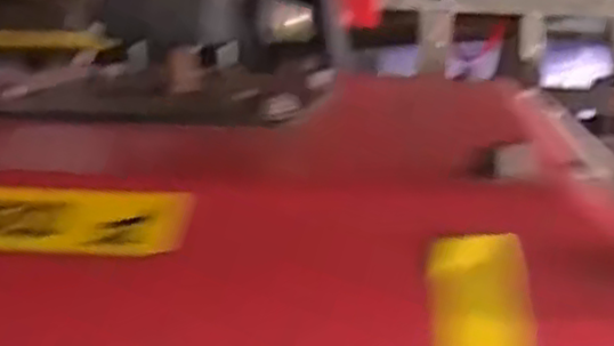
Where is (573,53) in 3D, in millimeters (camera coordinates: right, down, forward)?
(584, -262, 1726)

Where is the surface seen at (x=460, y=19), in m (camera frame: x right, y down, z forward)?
(0.206, -0.204, 1.066)

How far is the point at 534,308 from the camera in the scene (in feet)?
0.592

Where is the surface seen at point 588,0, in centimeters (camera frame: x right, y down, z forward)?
(36.8, -22.5, 103.0)

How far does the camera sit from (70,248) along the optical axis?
0.209 meters

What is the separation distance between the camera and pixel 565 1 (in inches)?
40.75

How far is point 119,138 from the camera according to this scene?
35.8 centimetres

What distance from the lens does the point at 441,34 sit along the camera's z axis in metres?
1.017

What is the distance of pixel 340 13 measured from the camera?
0.686m

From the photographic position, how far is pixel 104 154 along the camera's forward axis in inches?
14.07

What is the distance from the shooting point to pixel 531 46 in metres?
0.972

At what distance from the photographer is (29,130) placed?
0.351 meters
